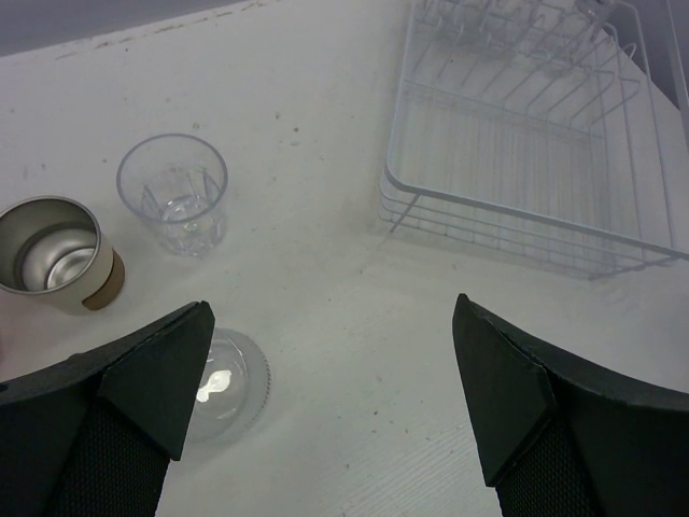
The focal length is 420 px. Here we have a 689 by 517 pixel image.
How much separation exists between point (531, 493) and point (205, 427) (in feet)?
1.035

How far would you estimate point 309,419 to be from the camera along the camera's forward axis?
366 millimetres

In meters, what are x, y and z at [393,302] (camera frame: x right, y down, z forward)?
(0.042, 0.040, 0.420)

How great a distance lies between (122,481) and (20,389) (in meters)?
0.032

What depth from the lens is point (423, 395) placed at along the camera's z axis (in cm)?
39.1

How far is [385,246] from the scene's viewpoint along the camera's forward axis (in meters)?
0.441

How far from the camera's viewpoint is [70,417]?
0.074m

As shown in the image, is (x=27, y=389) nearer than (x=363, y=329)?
Yes

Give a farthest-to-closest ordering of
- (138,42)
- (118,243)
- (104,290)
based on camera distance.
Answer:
(138,42)
(118,243)
(104,290)

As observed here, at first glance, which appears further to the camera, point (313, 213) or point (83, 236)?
point (313, 213)

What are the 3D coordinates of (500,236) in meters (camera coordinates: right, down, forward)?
(0.166, -0.028, 0.469)

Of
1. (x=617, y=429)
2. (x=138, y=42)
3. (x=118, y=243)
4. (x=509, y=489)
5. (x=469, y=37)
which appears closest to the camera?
(x=617, y=429)

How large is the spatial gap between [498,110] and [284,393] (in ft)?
1.425

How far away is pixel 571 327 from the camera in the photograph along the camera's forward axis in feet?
1.459

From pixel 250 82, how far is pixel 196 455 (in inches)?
15.61

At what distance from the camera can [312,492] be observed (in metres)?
0.346

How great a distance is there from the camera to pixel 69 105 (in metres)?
0.437

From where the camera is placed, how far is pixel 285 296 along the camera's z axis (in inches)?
15.84

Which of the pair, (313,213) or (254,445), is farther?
(313,213)

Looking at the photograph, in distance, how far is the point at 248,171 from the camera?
0.444 metres

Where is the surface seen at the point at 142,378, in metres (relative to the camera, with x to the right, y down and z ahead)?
(-0.050, 0.028, 0.099)

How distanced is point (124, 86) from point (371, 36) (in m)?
0.310

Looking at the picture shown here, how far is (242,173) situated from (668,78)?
2.133 feet
